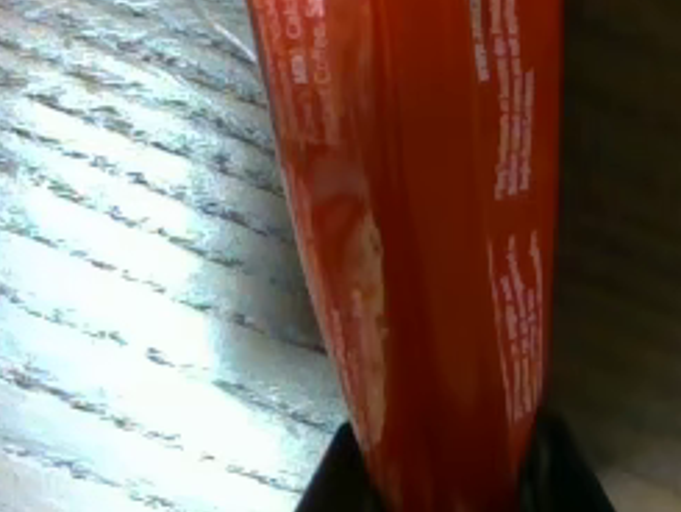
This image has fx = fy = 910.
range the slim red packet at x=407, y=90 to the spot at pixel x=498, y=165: 10 mm
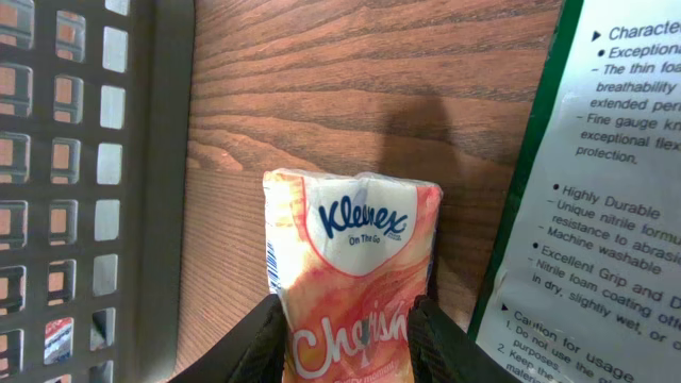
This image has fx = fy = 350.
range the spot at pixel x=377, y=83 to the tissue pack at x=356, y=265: 77 mm
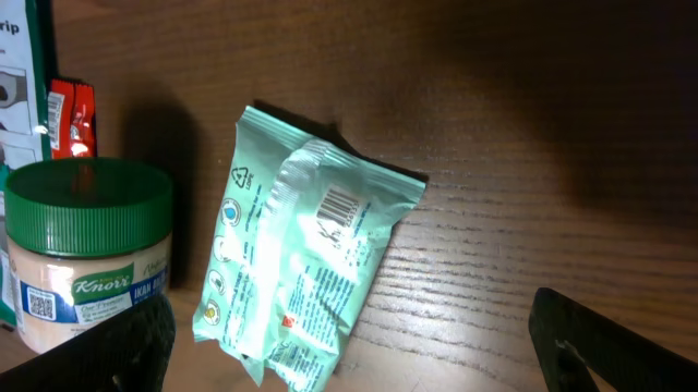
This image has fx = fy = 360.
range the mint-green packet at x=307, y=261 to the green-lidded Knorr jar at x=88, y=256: 94 mm
